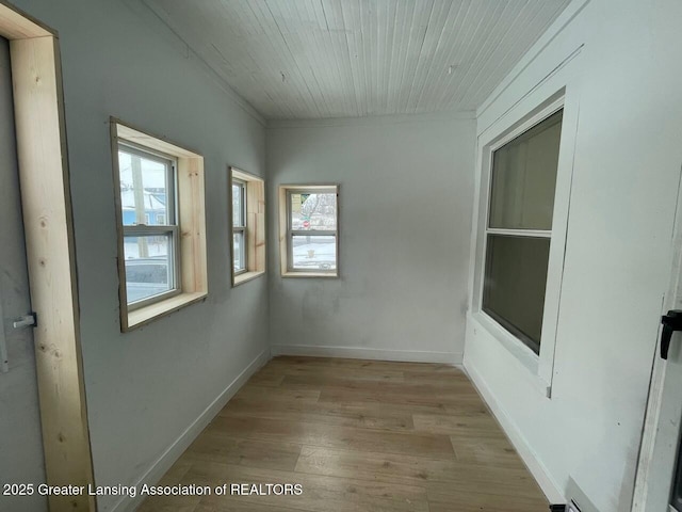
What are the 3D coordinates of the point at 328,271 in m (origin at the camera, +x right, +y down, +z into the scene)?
(-0.15, 0.18, 3.25)

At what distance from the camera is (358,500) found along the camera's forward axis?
1479 millimetres

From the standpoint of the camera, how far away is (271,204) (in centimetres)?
308

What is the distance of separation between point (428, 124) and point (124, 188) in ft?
8.73

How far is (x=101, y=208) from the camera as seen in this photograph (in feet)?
4.01

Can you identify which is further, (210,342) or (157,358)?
(210,342)

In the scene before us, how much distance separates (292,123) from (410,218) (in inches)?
64.8

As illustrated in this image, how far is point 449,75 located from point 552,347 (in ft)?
6.56

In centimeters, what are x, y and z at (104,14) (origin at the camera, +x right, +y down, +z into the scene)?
(-105, -107, 121)

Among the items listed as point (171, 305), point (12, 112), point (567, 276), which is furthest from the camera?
point (171, 305)

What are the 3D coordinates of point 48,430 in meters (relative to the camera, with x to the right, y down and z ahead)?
(-1.24, 0.74, 1.15)

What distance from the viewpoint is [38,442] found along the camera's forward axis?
3.79ft

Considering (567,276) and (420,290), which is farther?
(420,290)

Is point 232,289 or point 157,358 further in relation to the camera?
point 232,289

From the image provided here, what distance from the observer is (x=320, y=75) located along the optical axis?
2.10 meters

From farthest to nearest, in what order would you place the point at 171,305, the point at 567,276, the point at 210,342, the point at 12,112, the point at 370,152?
the point at 370,152, the point at 210,342, the point at 171,305, the point at 567,276, the point at 12,112

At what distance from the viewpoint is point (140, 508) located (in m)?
1.44

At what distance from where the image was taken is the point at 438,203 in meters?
2.86

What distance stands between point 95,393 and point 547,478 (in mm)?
2349

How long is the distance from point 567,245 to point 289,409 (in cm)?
223

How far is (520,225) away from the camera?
2.05 meters

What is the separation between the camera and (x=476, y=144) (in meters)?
2.73

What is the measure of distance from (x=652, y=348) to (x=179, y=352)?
2.29 m
